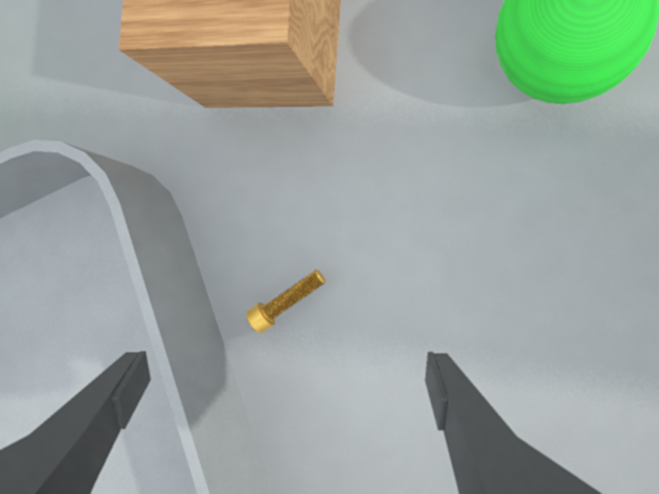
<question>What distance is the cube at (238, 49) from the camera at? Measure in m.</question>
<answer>0.131m, roughly.</answer>
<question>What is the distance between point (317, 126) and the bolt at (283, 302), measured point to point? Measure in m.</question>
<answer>Approximately 0.062m.</answer>
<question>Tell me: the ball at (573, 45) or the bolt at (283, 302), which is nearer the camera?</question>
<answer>The closer one is the ball.</answer>
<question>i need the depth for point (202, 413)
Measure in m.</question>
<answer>Depth: 0.149m.</answer>
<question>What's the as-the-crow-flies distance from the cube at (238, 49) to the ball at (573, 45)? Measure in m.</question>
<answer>I get 0.084m.</answer>
